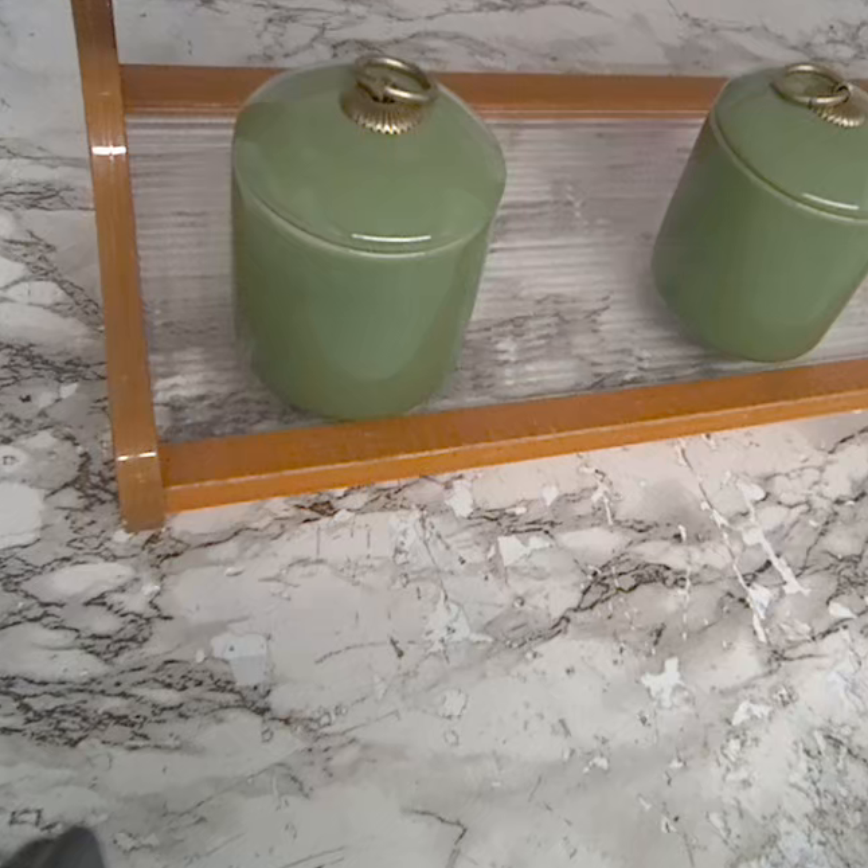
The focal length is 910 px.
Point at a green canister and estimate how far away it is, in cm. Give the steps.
Position in the image: (796, 190)
Edges: (689, 156), (866, 274)
Apparent span = √((866 − 689)² + (274 − 156)²) = 213 px
True span ≈ 7.0 cm
Depth = focal length × true span / apparent span = 910 × 7.0 / 213 = 29.9 cm
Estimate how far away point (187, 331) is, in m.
0.302
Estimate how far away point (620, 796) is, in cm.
25.2
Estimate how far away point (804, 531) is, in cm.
32.2
